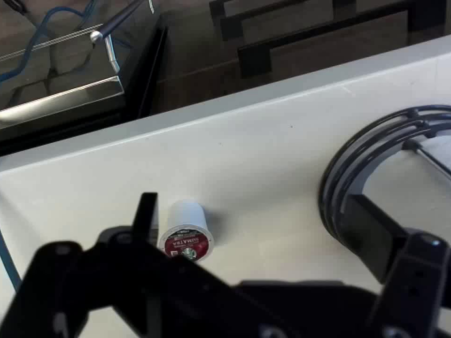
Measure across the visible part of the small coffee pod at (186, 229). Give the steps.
Actual size ≈ 3.9 cm
Endpoints: (168, 225), (212, 235)
Size in pixels = √((212 − 168)² + (235 − 225)²) = 45 px
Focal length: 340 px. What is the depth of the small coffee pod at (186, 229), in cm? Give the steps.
Depth = focal length × actual size / size in pixels = 340 × 3.9 / 45 = 29.5 cm
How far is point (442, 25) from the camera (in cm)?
36.5
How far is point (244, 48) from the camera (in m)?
0.382
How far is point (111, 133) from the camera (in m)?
0.317
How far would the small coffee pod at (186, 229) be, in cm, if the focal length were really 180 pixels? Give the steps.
Depth = focal length × actual size / size in pixels = 180 × 3.9 / 45 = 15.6 cm
